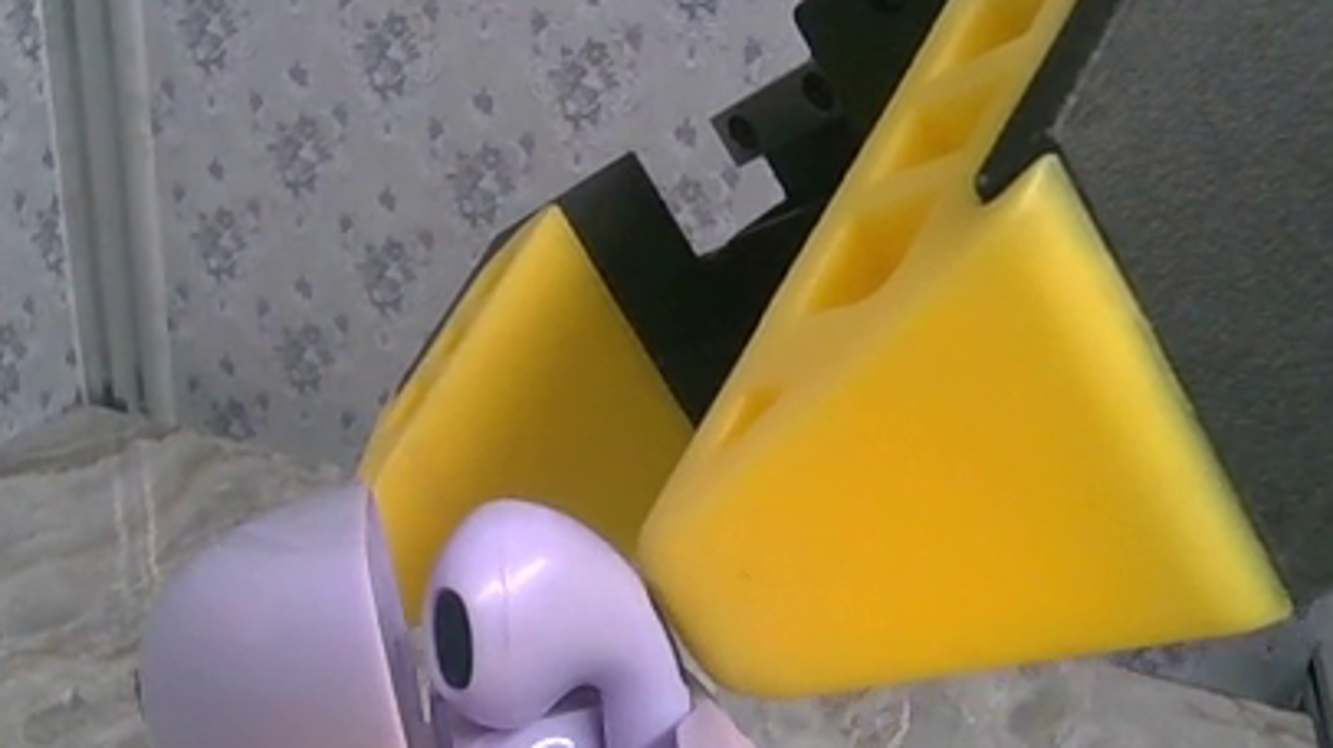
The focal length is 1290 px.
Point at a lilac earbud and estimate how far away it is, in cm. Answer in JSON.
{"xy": [540, 615], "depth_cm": 8.1}
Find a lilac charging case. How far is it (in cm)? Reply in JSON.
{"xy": [300, 739], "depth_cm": 7.6}
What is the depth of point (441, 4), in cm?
69.4
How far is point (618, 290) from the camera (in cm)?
19.2
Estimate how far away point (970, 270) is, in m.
0.079
